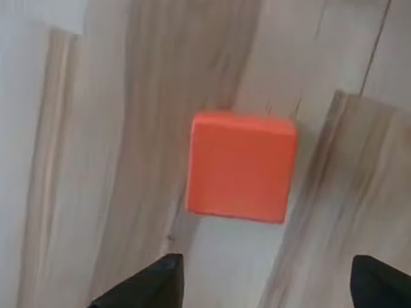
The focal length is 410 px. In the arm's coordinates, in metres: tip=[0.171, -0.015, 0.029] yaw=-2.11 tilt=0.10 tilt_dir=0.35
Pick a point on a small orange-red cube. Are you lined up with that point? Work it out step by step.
Small orange-red cube: at (240, 164)
Spot straight below the gripper: (274, 221)
Error right in the image ≈ -0.011 m
Error up in the image ≈ 0.027 m
Image right, in the arm's axes = (cos(yaw), sin(yaw)) = (cos(-2.11), sin(-2.11)) = (-0.513, -0.858)
Image up, in the arm's axes = (-sin(yaw), cos(yaw)) = (0.858, -0.513)
Move = error right × image right + error up × image up = -0.011 × (-0.513, -0.858) + 0.027 × (0.858, -0.513) = (0.029, -0.004) m
Target = tip + move = (0.171, -0.015) + (0.029, -0.004) = (0.200, -0.019) m
Length of the move = √(0.029² + (-0.004)²) = 0.029 m
Lined up (within 0.02 m)? 0.029 ≥ 0.02, so no
